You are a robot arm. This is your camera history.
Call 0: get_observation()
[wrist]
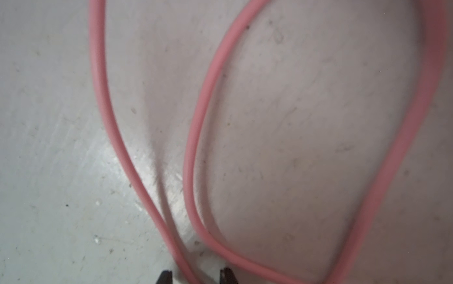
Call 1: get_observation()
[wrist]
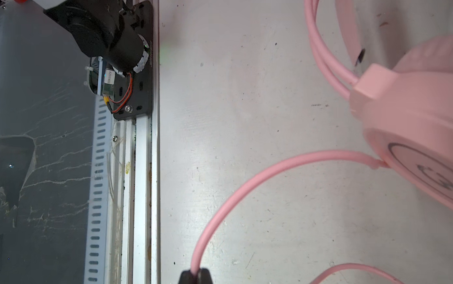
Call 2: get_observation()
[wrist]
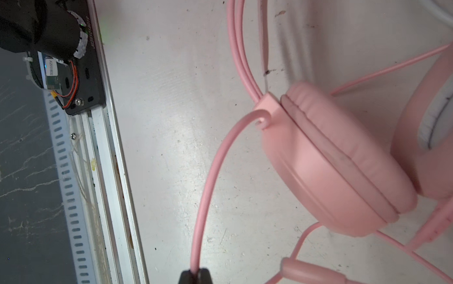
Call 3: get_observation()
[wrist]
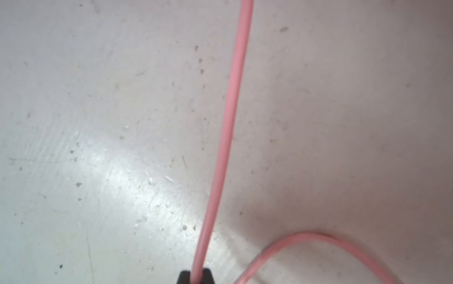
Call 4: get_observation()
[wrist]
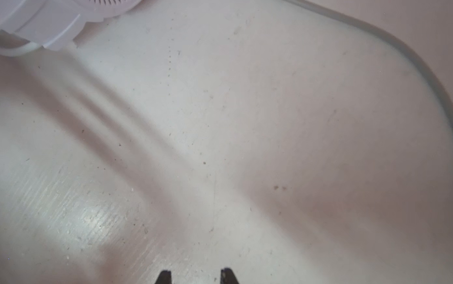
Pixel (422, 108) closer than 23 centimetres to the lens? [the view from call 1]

Yes.

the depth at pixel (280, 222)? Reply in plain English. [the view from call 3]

I'd say 12.2 centimetres.

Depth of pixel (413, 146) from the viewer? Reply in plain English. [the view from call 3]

Approximately 11.4 centimetres.

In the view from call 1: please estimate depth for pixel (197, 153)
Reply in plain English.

About 30.4 centimetres from the camera.

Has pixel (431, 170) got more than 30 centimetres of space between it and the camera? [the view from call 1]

No.

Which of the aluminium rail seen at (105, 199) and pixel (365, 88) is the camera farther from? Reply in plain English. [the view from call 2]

The aluminium rail seen at (105, 199).

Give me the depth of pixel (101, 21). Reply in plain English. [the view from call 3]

12.0 centimetres from the camera.

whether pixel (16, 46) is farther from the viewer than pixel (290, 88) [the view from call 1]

Yes.

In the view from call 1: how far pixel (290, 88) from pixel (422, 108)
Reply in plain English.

That's roughly 19.1 centimetres.

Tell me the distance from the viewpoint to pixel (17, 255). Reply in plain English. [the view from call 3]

Around 14.1 centimetres.

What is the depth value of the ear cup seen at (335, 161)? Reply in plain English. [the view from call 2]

12.3 centimetres, roughly.

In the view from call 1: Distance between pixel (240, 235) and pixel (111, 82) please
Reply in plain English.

30.9 centimetres or so.

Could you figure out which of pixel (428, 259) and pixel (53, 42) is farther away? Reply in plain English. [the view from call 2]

It would be pixel (53, 42).

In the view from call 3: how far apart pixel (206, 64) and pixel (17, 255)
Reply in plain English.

Around 19.1 centimetres.

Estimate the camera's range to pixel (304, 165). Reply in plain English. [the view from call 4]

Its depth is about 16.1 centimetres.

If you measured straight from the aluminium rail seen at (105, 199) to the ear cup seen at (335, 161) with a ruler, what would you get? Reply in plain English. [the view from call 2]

Around 30.6 centimetres, point to point.

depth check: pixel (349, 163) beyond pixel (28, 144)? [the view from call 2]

No.

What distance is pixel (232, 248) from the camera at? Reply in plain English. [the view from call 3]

That's 12.6 centimetres.

